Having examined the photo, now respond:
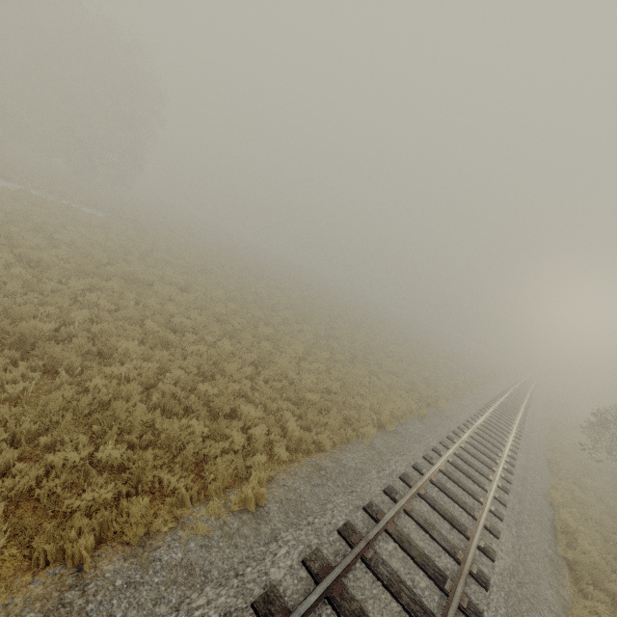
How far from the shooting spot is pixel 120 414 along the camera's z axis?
20.4 feet

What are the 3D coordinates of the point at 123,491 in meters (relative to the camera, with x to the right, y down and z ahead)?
(-3.08, 3.05, 5.14)

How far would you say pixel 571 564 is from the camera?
9.31m

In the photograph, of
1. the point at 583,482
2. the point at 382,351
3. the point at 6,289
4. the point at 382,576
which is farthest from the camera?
the point at 382,351

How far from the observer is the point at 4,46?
3203cm

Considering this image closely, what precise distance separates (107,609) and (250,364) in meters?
8.92

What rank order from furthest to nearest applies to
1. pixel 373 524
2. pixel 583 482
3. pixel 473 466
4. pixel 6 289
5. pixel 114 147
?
pixel 114 147
pixel 583 482
pixel 473 466
pixel 6 289
pixel 373 524

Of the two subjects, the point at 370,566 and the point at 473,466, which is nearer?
the point at 370,566

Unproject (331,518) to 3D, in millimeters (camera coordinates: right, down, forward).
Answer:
(442, 4094, 6023)

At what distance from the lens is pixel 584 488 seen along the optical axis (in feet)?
50.3

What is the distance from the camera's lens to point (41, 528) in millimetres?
4359

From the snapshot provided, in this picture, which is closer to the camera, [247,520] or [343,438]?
[247,520]

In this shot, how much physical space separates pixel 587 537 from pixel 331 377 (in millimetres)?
10009

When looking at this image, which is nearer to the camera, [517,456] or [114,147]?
[517,456]

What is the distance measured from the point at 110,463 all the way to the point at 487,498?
10.1 meters

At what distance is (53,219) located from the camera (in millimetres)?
16453

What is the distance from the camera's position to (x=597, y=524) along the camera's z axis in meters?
12.1

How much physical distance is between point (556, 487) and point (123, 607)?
16.0 m

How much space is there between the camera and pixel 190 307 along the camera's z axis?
583 inches

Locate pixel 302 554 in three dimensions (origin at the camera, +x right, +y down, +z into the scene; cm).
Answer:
(-10, 400, 501)
